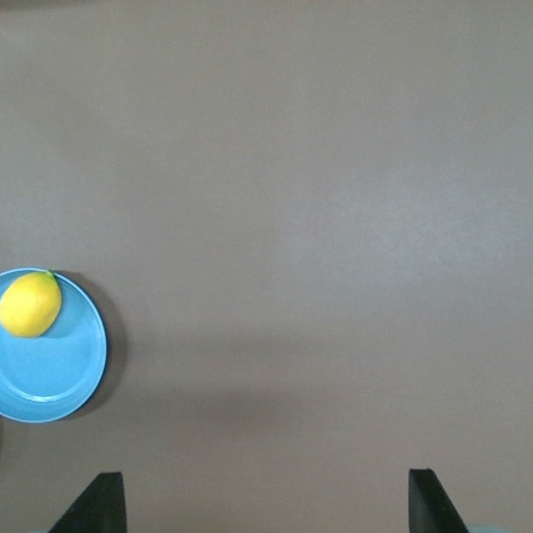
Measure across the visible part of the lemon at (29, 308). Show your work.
Real size: about 7.7 cm
Endpoints: (29, 272), (29, 336)
Apparent size = 336 - 272 = 64 px
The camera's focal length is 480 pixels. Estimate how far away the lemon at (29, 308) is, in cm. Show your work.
Depth = focal length * real size / apparent size = 480 * 7.7 / 64 = 57.8 cm
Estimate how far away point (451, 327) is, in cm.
58.8
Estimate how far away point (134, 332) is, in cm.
61.9
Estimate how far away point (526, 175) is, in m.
0.573
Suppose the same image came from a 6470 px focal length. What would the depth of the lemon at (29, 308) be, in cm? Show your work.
Depth = focal length * real size / apparent size = 6470 * 7.7 / 64 = 778.4 cm
